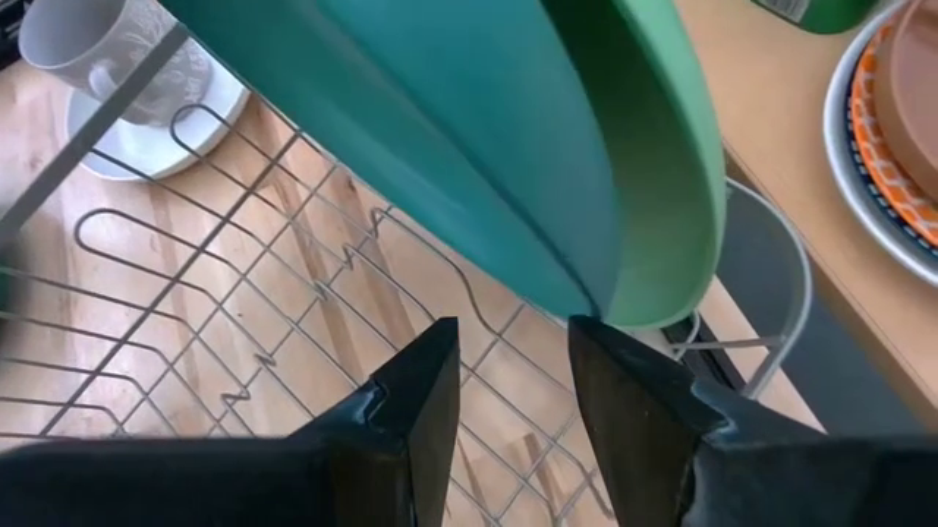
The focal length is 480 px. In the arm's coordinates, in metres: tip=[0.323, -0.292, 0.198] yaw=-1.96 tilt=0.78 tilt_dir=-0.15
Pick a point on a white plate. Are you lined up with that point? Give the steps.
White plate: pixel (890, 236)
Going straight down, the gripper lands at: (561, 417)
Error right in the picture ≈ 0.185 m
Error up in the picture ≈ 0.088 m
Picture right, in the arm's axes = (cos(yaw), sin(yaw)) = (cos(-1.96), sin(-1.96)) = (-0.379, -0.925)
Picture up, in the arm's axes = (-sin(yaw), cos(yaw)) = (0.925, -0.379)
Move = error right × picture right + error up × picture up = 0.185 × (-0.379, -0.925) + 0.088 × (0.925, -0.379) = (0.011, -0.204) m
Target = tip + move = (0.323, -0.292) + (0.011, -0.204) = (0.334, -0.496) m
Length of the move = √(0.011² + (-0.204)²) = 0.204 m
Lined up (within 0.02 m)? 0.204 ≥ 0.02, so no
